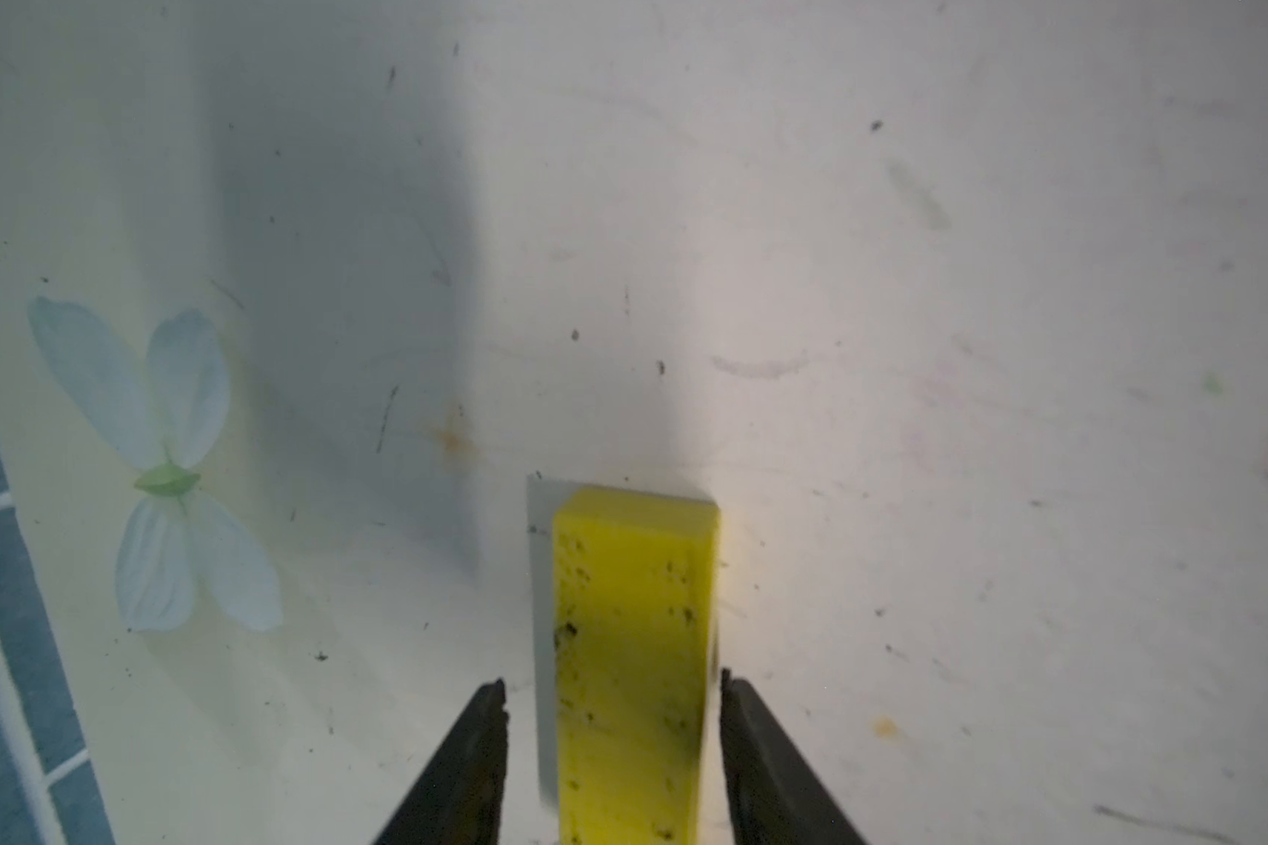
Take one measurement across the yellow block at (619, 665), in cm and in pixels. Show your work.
Actual size ≈ 2.8 cm
Edge pixels: (556, 665), (709, 665)
Size in pixels = 709 - 556 = 153 px
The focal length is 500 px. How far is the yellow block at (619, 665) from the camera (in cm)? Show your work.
Depth = focal length * actual size / size in pixels = 500 * 2.8 / 153 = 9.2 cm
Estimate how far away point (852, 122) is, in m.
0.073
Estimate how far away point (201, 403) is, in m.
0.134
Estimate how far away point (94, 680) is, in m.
0.194
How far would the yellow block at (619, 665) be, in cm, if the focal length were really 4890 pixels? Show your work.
Depth = focal length * actual size / size in pixels = 4890 * 2.8 / 153 = 89.5 cm
